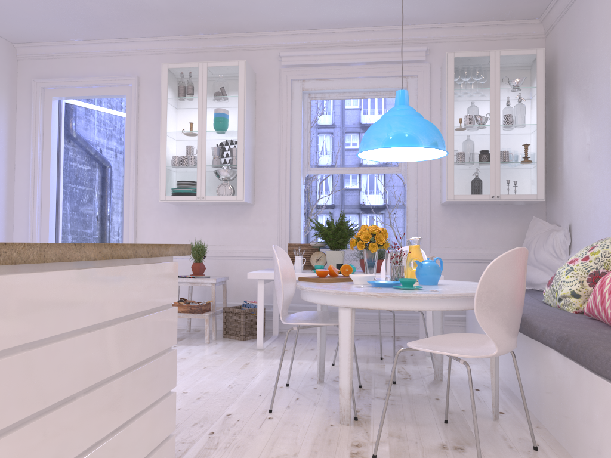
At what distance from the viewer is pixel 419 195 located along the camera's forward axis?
16.4 feet

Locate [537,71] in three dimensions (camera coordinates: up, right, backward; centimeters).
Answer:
(134, 199, -452)

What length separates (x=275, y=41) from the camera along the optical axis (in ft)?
17.2

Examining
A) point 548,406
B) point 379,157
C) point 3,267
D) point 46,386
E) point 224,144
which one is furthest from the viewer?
point 224,144

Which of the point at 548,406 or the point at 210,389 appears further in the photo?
the point at 210,389

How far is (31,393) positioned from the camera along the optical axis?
3.69ft

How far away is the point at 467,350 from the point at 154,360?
1.20 metres

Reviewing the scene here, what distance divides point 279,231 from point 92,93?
2486mm

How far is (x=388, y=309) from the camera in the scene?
7.86 feet

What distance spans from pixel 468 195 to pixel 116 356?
370 centimetres

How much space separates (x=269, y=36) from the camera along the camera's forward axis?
17.1ft

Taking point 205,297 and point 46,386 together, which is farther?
point 205,297

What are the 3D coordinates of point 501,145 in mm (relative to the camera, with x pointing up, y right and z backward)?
(720, 1683, -4543)

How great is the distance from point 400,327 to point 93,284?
13.0 feet

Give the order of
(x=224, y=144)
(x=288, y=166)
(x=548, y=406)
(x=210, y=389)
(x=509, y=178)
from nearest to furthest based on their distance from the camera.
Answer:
(x=548, y=406) → (x=210, y=389) → (x=509, y=178) → (x=224, y=144) → (x=288, y=166)

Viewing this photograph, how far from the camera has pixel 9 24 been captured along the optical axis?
5072mm

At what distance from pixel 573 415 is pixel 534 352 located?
0.55m

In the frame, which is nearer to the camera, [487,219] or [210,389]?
[210,389]

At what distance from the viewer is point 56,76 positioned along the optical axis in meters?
5.57

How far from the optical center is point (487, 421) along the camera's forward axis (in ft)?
8.37

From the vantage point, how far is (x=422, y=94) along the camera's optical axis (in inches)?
198

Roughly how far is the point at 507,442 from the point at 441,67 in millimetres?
3629

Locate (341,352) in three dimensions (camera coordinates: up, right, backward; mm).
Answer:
(-586, 171, -2503)
